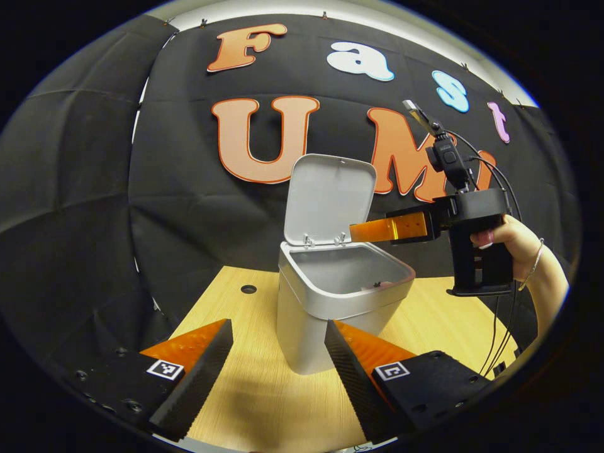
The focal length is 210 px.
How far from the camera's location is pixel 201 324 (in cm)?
44.8

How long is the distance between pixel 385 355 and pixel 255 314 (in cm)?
55.0

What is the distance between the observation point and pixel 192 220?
2.135ft

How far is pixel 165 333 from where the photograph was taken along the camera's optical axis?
2.397 feet

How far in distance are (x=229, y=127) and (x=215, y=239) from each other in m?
0.470

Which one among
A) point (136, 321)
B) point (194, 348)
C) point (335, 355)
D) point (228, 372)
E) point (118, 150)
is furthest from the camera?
point (136, 321)

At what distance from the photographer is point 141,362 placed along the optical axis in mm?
49

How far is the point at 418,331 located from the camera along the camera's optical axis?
0.495 meters

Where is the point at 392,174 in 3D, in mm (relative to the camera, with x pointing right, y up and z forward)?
(303, 193, 598)

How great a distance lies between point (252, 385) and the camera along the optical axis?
300 millimetres

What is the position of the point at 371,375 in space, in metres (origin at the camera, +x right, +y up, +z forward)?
(0.037, -0.080, 0.067)

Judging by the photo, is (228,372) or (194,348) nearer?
(194,348)

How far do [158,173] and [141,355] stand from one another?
0.680 m

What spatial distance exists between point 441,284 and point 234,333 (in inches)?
37.14

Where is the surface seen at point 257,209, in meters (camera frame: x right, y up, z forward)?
(-0.153, 0.069, 0.686)

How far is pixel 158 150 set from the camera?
0.499m

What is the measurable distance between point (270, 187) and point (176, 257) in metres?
0.495

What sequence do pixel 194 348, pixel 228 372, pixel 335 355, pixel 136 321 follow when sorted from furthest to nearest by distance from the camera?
pixel 136 321
pixel 228 372
pixel 335 355
pixel 194 348

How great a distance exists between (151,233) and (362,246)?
0.728 meters

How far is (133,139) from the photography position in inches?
17.72

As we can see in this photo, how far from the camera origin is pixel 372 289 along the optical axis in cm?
27.7

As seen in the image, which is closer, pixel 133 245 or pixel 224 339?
pixel 224 339

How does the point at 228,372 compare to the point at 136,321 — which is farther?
the point at 136,321
